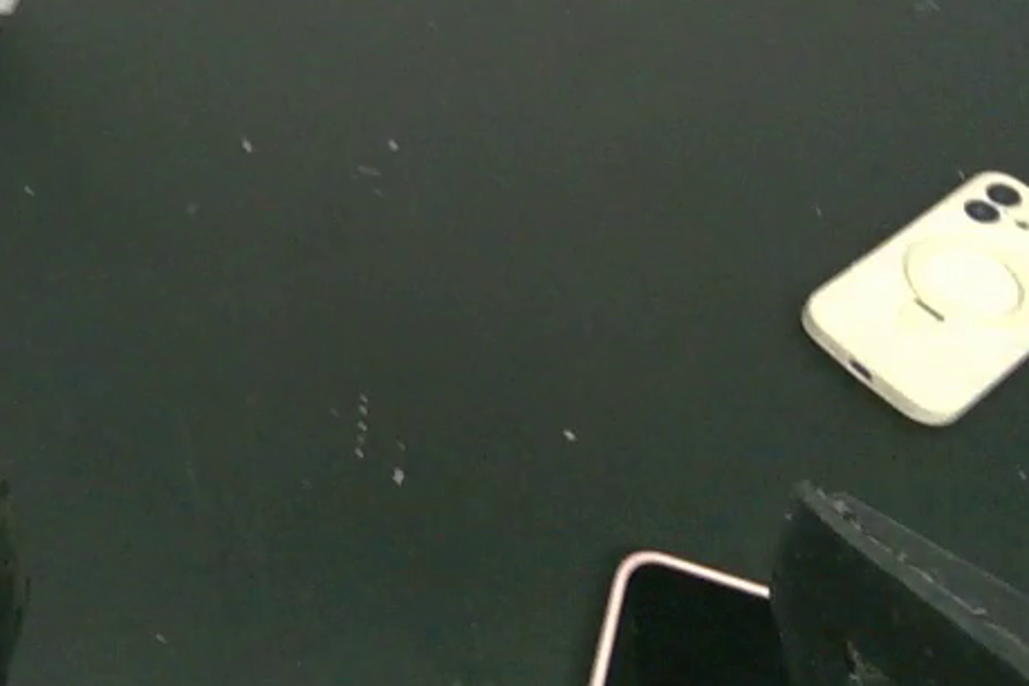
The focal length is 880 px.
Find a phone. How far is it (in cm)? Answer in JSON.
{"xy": [935, 317], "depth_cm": 39.5}
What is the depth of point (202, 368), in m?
0.416
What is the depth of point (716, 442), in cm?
37.3
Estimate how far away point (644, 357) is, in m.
0.403
